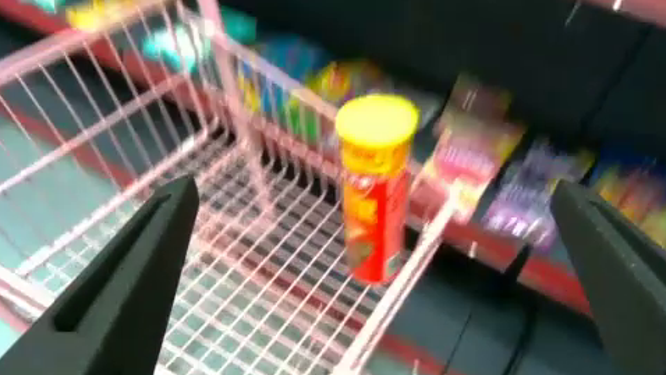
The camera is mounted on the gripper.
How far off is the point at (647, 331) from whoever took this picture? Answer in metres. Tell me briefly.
That's 0.082 m.

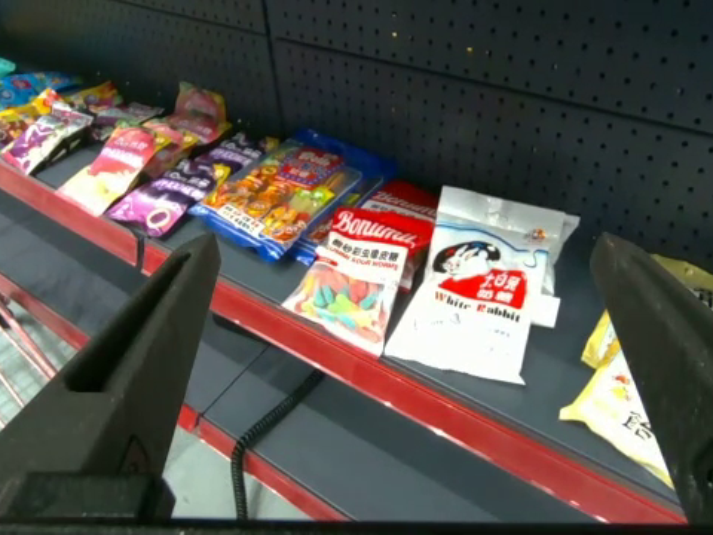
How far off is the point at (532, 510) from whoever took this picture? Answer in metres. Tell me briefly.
That's 0.768 m.

